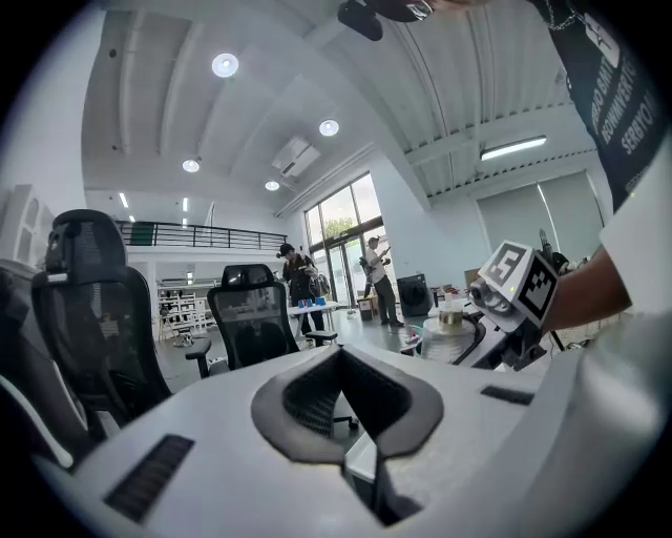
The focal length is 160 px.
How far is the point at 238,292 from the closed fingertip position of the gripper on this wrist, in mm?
1047

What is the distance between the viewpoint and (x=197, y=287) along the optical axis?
511.4 centimetres

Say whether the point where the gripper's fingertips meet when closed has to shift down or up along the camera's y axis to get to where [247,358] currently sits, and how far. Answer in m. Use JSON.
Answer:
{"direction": "down", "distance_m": 0.501}

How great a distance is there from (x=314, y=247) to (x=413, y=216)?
3.899 metres

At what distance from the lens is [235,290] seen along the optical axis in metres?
0.922

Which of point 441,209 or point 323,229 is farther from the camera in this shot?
point 323,229

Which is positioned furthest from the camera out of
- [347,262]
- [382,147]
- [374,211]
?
[347,262]

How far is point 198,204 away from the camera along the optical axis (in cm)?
479.4

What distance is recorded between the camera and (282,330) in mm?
1029

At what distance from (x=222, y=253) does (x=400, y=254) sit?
5752mm

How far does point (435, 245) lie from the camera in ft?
11.651

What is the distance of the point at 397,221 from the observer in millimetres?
4136

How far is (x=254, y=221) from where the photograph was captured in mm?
6230

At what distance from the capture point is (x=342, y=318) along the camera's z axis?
13.964 ft

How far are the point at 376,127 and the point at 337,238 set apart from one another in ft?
14.651

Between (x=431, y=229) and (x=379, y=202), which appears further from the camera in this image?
(x=379, y=202)

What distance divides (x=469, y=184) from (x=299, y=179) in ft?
18.755

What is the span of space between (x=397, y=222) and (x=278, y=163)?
170.77 inches

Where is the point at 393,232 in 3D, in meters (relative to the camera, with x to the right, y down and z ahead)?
(1.581, -0.952, 4.220)

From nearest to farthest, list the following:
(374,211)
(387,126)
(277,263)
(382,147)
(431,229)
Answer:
(387,126)
(382,147)
(431,229)
(374,211)
(277,263)

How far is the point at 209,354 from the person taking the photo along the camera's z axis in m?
2.337

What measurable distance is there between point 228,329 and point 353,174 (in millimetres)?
5551

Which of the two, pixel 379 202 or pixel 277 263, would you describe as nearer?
pixel 379 202

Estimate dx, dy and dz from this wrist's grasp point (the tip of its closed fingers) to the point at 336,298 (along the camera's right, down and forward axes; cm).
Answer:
(-0.3, 114.9, 573.8)

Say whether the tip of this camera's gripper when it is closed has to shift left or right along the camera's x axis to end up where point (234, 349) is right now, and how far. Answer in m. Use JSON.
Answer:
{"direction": "left", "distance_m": 0.602}

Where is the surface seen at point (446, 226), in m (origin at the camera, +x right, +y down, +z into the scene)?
(2.693, -0.988, 3.355)

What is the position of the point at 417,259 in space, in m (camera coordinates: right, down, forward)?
(2.094, -0.203, 3.837)
